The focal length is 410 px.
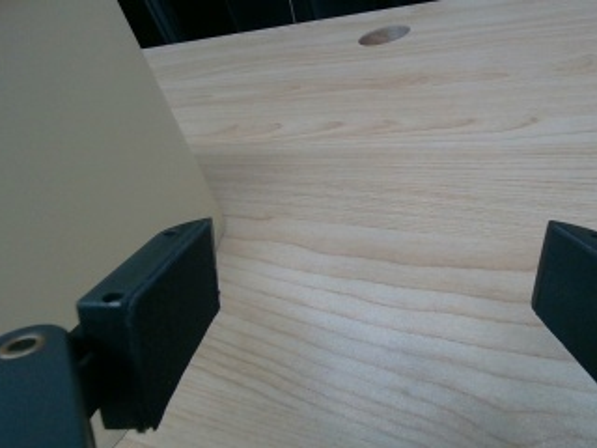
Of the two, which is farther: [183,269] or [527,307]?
[527,307]

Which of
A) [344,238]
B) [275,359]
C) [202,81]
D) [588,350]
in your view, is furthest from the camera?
[202,81]

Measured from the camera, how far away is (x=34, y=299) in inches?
4.26

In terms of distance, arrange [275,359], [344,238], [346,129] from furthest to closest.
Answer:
[346,129] > [344,238] > [275,359]

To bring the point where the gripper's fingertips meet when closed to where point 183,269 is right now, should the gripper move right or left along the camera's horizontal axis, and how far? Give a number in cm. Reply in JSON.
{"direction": "left", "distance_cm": 4.2}

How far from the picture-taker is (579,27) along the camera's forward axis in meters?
0.272

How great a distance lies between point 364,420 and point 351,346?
2.7 centimetres

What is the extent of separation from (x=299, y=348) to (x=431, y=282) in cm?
5.6

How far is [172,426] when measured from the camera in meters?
0.143

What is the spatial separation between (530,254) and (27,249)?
16.0 cm

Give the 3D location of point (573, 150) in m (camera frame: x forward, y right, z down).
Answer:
(0.180, 0.130, -0.035)

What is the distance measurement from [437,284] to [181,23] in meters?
1.614

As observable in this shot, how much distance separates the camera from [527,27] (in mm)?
298

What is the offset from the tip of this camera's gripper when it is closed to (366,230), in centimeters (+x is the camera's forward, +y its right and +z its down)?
(7.4, 1.3, -0.3)

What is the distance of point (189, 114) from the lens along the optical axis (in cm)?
37.1

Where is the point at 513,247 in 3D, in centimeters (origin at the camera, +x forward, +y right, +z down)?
(15.1, 8.4, 0.9)

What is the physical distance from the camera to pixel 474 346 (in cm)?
12.8

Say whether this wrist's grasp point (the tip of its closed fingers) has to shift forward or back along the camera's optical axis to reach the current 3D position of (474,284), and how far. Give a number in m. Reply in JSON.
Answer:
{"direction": "forward", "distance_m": 0.033}

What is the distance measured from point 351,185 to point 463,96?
0.104 metres

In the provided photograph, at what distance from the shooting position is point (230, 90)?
38.8 centimetres

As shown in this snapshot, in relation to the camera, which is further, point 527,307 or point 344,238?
point 344,238

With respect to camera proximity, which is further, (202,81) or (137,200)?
(202,81)

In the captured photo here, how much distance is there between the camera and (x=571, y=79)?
226mm

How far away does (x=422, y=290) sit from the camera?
0.151 metres

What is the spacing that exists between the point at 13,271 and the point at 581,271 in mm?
128

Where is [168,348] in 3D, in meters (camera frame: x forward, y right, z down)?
(0.076, -0.023, 0.023)

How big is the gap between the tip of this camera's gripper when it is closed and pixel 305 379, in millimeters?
57
